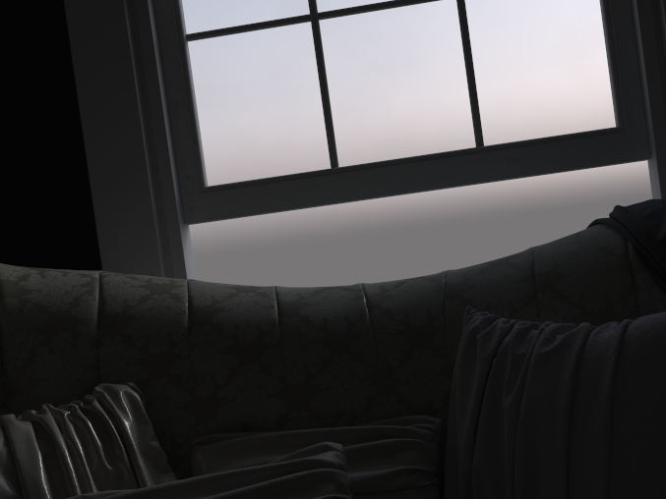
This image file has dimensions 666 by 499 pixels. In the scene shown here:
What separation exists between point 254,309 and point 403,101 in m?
0.87

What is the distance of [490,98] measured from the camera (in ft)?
8.28

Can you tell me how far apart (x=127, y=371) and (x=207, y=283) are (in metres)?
0.31

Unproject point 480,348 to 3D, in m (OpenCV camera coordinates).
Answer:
(0.29, 0.20, 1.72)

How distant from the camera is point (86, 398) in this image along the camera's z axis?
182 cm

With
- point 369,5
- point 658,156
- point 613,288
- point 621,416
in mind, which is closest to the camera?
point 621,416

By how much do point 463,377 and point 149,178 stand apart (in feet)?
3.99

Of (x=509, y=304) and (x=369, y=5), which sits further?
(x=369, y=5)

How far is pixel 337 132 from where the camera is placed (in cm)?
258

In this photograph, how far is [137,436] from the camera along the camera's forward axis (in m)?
1.81

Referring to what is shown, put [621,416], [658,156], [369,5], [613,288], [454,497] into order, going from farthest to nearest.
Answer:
[369,5] > [658,156] > [613,288] > [454,497] > [621,416]

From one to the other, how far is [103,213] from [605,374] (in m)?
1.58

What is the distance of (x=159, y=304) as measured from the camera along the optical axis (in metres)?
2.03

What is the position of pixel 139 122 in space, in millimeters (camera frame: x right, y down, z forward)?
(-559, -367, 2532)

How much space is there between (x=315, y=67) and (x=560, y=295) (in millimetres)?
1089

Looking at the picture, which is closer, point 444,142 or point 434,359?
point 434,359

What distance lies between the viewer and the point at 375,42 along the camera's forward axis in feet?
8.40

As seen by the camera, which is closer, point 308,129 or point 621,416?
point 621,416

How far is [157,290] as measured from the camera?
81.8 inches

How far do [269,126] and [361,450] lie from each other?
1177mm

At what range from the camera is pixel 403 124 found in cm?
256

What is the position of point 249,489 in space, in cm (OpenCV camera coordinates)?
(-15, 43, 154)

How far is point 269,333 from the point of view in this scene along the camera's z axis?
6.49 feet
